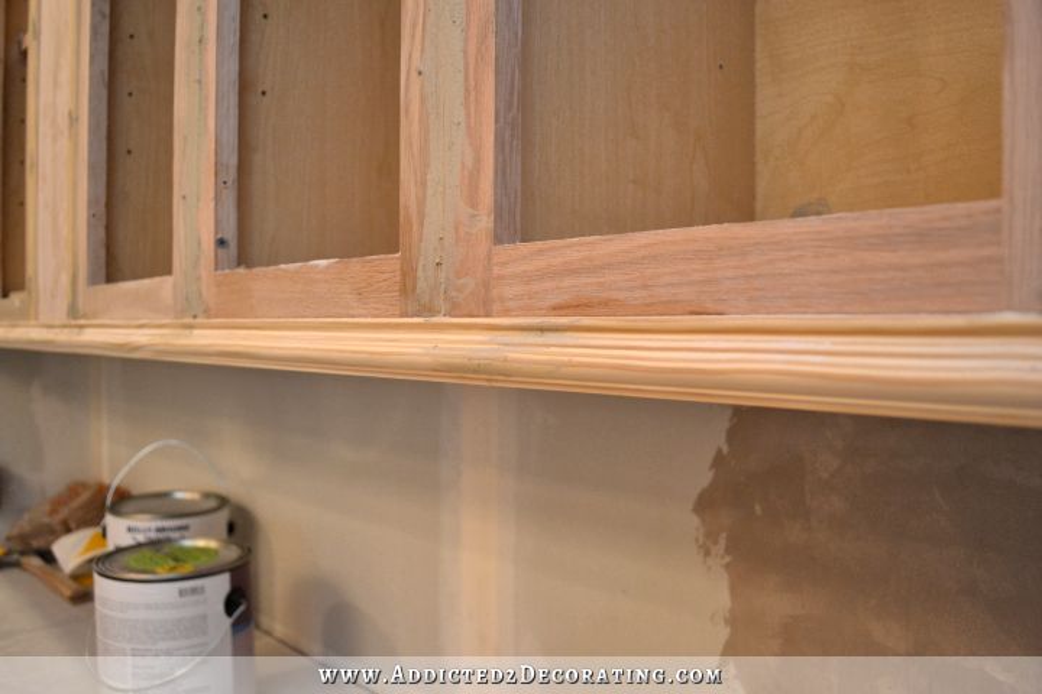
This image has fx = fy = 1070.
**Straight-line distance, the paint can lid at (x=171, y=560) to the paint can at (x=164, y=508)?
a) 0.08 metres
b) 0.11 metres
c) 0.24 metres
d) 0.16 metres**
c

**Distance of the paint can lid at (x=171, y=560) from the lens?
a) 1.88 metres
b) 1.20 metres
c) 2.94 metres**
b

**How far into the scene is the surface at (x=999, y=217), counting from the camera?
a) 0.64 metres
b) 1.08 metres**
a

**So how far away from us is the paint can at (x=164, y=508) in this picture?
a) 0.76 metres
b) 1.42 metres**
b

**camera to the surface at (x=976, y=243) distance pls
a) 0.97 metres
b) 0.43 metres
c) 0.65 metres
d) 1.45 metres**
c

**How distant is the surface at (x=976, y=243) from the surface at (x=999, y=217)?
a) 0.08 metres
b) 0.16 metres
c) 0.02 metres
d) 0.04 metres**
c

